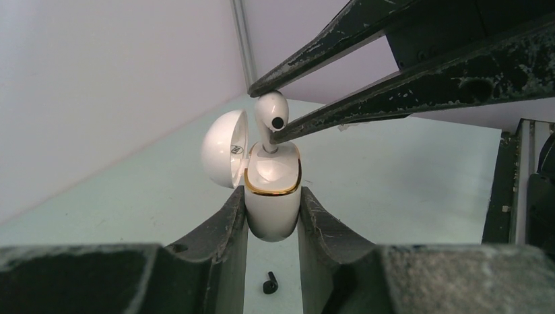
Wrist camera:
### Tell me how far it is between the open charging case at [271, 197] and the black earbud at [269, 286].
It comes to 28.0 cm.

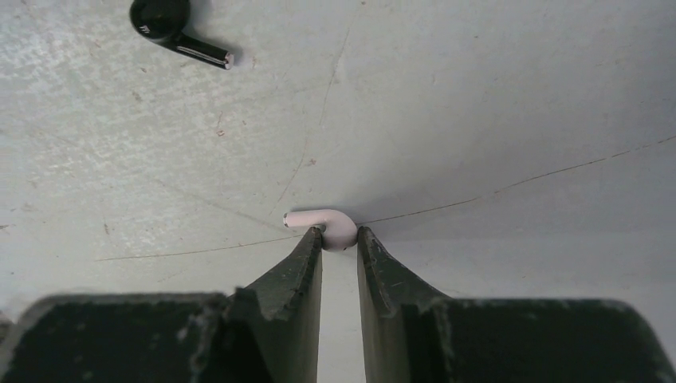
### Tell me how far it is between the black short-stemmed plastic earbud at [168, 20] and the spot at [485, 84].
It comes to 10.3 cm.

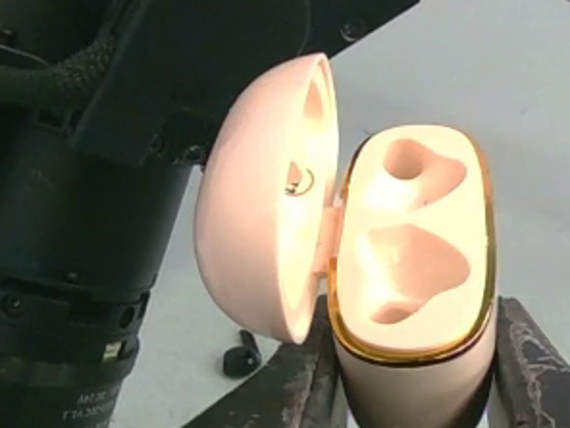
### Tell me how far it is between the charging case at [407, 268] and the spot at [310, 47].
It comes to 8.2 cm.

